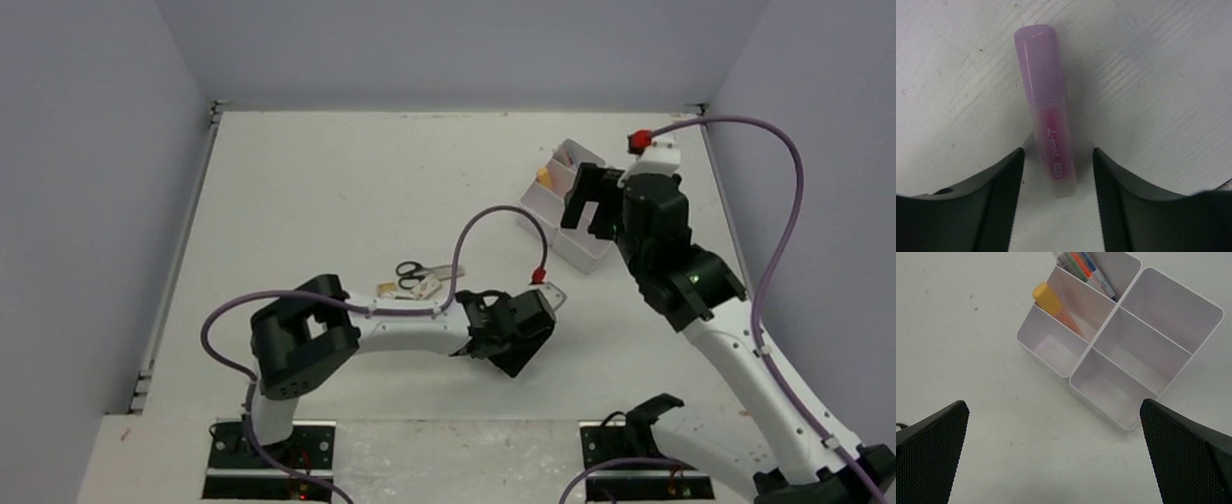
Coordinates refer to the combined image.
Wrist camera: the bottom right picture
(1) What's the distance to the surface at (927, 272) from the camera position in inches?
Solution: approx. 21 inches
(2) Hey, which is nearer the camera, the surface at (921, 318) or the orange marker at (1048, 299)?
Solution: the orange marker at (1048, 299)
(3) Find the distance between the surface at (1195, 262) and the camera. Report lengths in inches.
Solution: approx. 18 inches
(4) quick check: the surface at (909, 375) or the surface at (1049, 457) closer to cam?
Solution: the surface at (1049, 457)
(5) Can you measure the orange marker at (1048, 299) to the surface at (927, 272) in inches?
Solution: approx. 12 inches
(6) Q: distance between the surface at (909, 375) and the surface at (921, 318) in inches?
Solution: approx. 4 inches
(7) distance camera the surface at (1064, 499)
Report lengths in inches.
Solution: approx. 15 inches
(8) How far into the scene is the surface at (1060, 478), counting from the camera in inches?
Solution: approx. 16 inches
